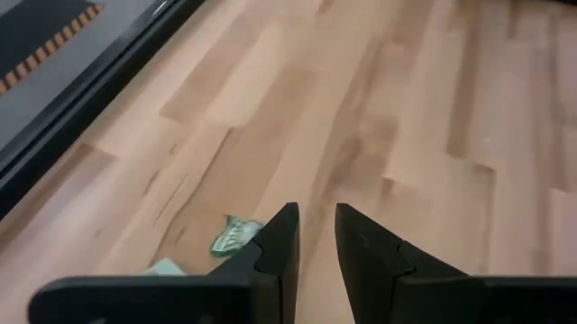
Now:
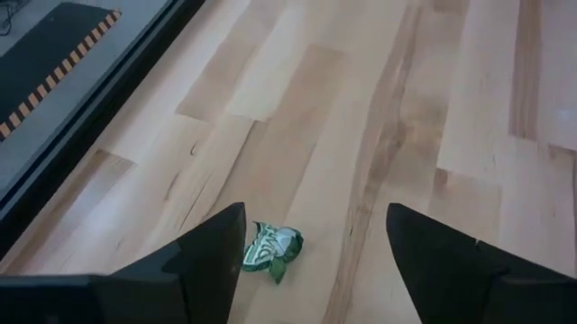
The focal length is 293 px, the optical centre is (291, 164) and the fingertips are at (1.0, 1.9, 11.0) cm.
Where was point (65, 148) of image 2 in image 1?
[56, 137]
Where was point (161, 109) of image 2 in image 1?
[145, 111]
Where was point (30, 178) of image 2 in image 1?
[21, 161]
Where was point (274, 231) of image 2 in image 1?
[242, 224]
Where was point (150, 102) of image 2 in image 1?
[135, 103]
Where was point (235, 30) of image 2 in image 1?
[219, 43]
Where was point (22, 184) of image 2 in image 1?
[14, 165]
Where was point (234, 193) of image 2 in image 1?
[208, 191]
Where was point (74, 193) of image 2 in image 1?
[57, 183]
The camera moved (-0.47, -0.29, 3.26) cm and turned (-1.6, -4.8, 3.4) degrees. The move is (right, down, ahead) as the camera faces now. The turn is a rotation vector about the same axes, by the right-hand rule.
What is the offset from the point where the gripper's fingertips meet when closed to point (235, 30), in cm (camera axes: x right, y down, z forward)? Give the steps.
In image 1: (219, 43)
Lens distortion: small
Without the rotation = (219, 43) rotated by (1.6, 4.8, -3.4) degrees = (237, 39)
Disparity in y = 39 − 30 = 9 px, too small to triangulate
Depth ≈ 30.9 cm
Right of the camera ≈ -5.9 cm
Down from the camera ≈ -14.3 cm
Offset = (right, down, depth) − fingertips = (-5.9, -14.3, 30.9) − (1.0, 1.9, 11.0) = (-6.9, -16.2, 19.9) cm
Would closing now pinch that exact spot? no
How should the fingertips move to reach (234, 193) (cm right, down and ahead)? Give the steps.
In image 1: (208, 191)
Lens distortion: small
Without the rotation = (208, 191) rotated by (1.6, 4.8, -3.4) degrees = (236, 186)
Disparity in y = 186 − 193 = -7 px, too small to triangulate
Depth ≈ 21.9 cm
Right of the camera = (x − centre x) × depth / focal length = (234 − 291) × 21.9 / 293 = -4.3 cm
Down from the camera = (y − centre y) × depth / focal length = (193 − 164) × 21.9 / 293 = 2.2 cm
Offset = (right, down, depth) − fingertips = (-4.3, 2.2, 21.9) − (1.0, 1.9, 11.0) = (-5.3, 0.3, 10.9) cm
Would closing now pinch that exact spot? no
